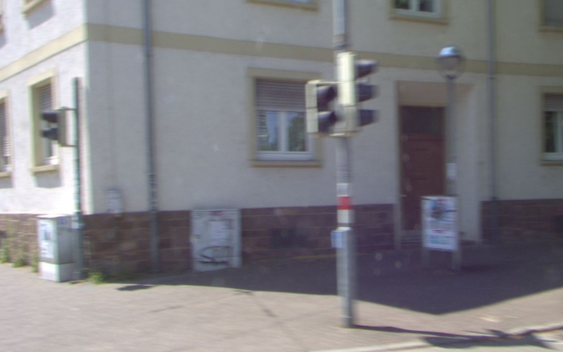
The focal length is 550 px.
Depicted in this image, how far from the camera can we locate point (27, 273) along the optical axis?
1081 centimetres

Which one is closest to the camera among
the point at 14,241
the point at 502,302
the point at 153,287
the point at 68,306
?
the point at 502,302

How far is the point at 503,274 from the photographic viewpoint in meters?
8.47

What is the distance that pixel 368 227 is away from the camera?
11184 mm

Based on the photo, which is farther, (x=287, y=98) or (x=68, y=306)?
(x=287, y=98)

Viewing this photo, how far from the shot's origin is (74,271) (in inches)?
391

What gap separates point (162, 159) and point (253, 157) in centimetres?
164

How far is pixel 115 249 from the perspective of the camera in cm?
967

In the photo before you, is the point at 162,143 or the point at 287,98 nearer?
the point at 162,143

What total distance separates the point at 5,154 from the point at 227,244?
22.3ft

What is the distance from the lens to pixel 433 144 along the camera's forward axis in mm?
12445

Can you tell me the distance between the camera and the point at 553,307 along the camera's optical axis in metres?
6.57

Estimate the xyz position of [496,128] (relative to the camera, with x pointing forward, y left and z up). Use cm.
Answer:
(1183, -483, 105)

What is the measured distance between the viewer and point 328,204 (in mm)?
11057

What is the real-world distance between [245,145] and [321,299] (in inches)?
151

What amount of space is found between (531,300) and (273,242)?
5147mm

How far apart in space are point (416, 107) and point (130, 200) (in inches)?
256

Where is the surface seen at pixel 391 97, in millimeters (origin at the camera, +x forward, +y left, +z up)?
(11435, -2348, 1594)

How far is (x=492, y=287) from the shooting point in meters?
7.75

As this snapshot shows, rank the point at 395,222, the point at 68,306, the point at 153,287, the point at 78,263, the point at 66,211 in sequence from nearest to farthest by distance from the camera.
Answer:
the point at 68,306 → the point at 153,287 → the point at 78,263 → the point at 66,211 → the point at 395,222

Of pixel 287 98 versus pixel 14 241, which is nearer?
pixel 287 98

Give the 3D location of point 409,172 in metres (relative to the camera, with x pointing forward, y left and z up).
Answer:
(12.32, -2.96, 0.09)

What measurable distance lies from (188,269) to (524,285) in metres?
5.68
